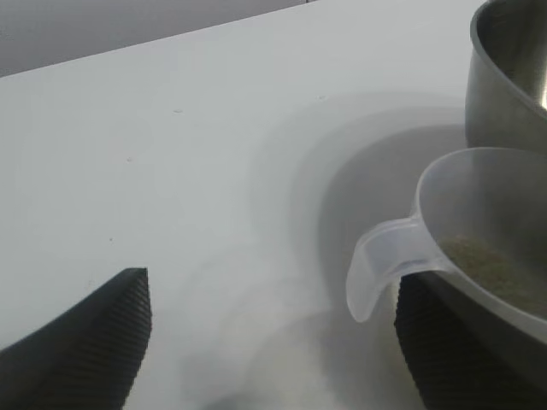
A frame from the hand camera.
- More than 80 mm between the camera and the surface at (405, 389)?
a) Yes
b) No
- a
- From the surface at (119, 125), how far is the surface at (267, 90)?
a) 76 mm
b) 113 mm
c) 51 mm
- b
- Based on this photo, what's the distance between the surface at (108, 266) and the surface at (292, 245)?
a) 159 mm
b) 57 mm
c) 95 mm
d) 34 mm
- c
